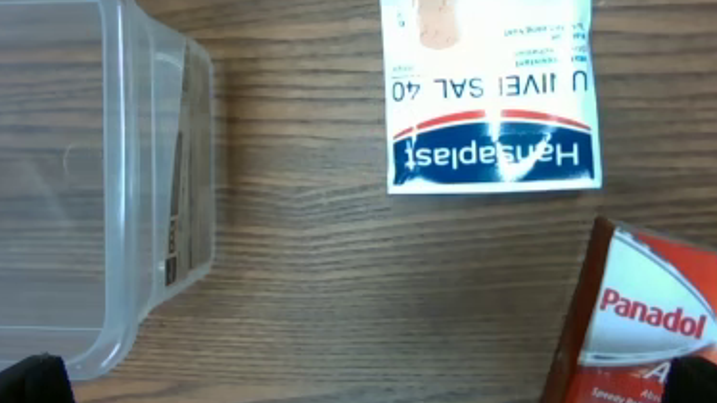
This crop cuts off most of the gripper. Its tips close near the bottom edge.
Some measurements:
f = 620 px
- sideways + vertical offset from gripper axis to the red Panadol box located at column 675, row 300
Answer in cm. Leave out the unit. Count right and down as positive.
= [11.7, 6.9]
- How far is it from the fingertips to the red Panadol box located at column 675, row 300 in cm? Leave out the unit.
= 17.8
